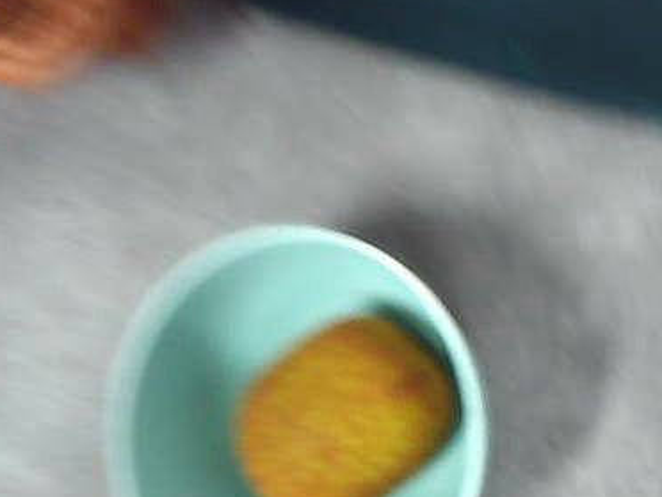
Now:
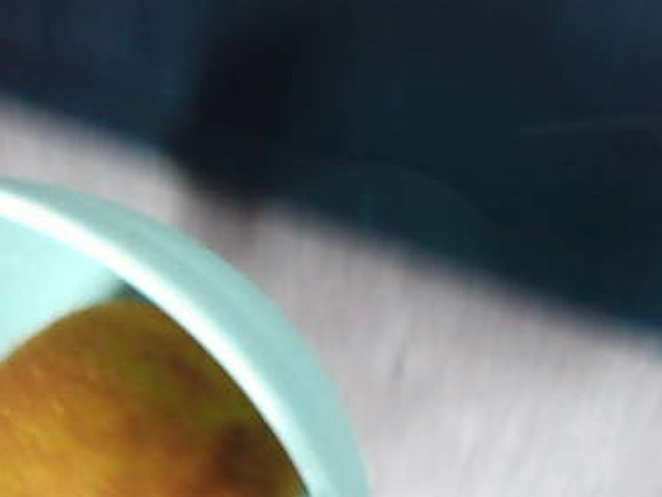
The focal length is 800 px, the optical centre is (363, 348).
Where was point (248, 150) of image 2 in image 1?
[440, 30]
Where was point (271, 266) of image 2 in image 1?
[446, 118]
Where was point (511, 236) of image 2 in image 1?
[640, 78]
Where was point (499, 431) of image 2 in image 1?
[620, 243]
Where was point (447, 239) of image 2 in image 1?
[588, 84]
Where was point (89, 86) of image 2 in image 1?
out of view
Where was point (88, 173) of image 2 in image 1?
[318, 59]
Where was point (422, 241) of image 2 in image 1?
[568, 87]
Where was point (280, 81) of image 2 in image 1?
out of view
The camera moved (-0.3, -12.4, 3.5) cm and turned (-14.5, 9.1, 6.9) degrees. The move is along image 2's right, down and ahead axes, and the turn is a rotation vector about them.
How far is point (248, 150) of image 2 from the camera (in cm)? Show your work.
Match in image 1: (440, 30)
Lens distortion: small
With the camera's turn undone = (440, 30) rotated by (14.5, -9.1, -6.9) degrees = (256, -238)
Parallax in y = -238 - 150 = -388 px
Pixels from centre = -238 - 348 = -586 px
Depth = (focal length · move down - pixels from centre · move ahead) / parallax = (800 · (-12.4) - (-586) · 3.5) / (-388) = (-9920 - (-2051)) / (-388) = -7869 / (-388) = 20.3 cm
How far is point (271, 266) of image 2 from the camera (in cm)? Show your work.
Match in image 1: (446, 118)
Lens distortion: small
With the camera's turn undone = (446, 118) rotated by (14.5, -9.1, -6.9) degrees = (276, -125)
Parallax in y = -125 - 266 = -391 px
Pixels from centre = -125 - 348 = -473 px
Depth = (focal length · move down - pixels from centre · move ahead) / parallax = (800 · (-12.4) - (-473) · 3.5) / (-391) = (-9920 - (-1655.5)) / (-391) = -8264.5 / (-391) = 21.1 cm
